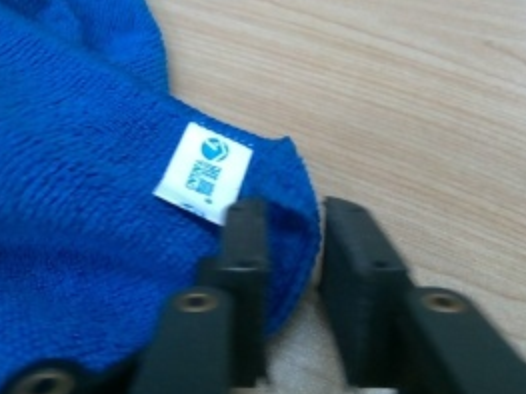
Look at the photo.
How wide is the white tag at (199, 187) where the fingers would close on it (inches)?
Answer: About 0.8 inches, judging by the image.
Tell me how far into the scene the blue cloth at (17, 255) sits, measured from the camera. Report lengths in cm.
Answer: It's roughly 9.9 centimetres from the lens.
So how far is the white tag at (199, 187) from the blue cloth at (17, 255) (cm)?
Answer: 4.4 centimetres or so.
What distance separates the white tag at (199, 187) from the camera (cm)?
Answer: Roughly 10.7 centimetres from the viewpoint.
